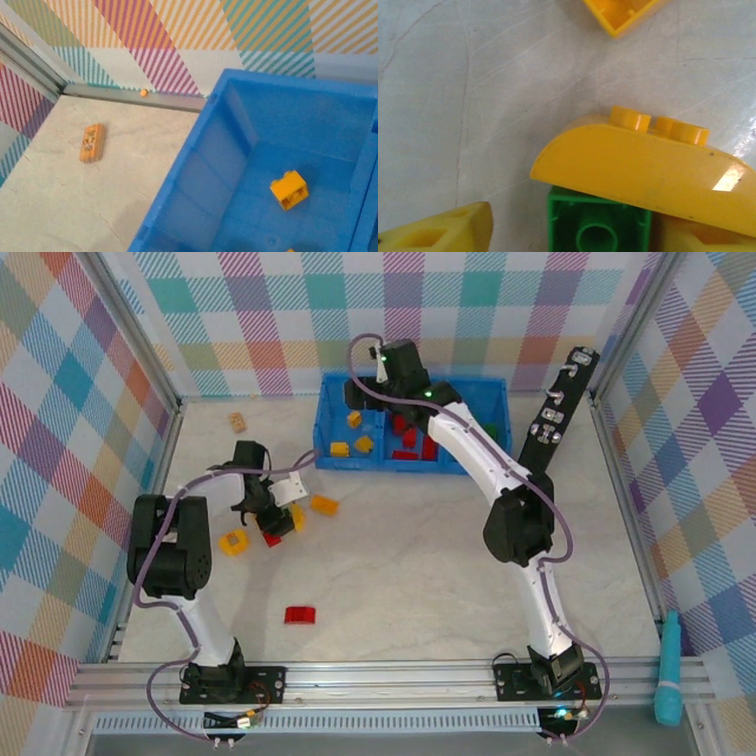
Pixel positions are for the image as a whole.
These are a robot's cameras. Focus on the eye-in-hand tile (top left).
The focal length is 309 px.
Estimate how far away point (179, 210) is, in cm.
27.7
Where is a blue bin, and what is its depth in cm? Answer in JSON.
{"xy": [209, 156], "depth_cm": 29.9}
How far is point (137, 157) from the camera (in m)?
0.438
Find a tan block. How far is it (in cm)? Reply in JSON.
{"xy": [92, 143], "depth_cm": 46.0}
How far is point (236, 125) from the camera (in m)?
0.328
